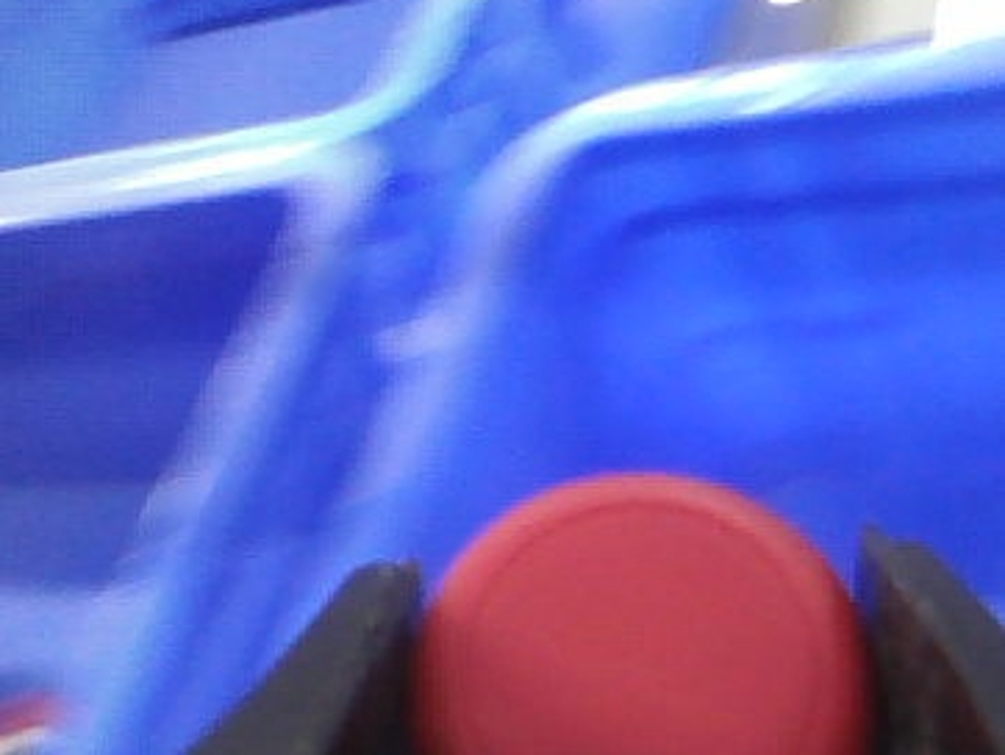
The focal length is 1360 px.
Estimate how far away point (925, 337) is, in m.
0.357
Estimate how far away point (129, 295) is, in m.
0.447
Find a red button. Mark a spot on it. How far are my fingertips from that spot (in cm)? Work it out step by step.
Where the fingertips would meet: at (640, 653), depth ≈ 11.7 cm
Red button: at (642, 703), depth ≈ 9.9 cm
Ahead = object depth − fingertip depth = 9.9 − 11.7 = -1.8 cm
Right of the fingertips ≈ 0.0 cm
Down from the fingertips ≈ -0.1 cm
Total distance = √(ahead² + right² + down²) = √((-1.8)² + 0.0² + (-0.1)²) = 1.8 cm
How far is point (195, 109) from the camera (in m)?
0.774
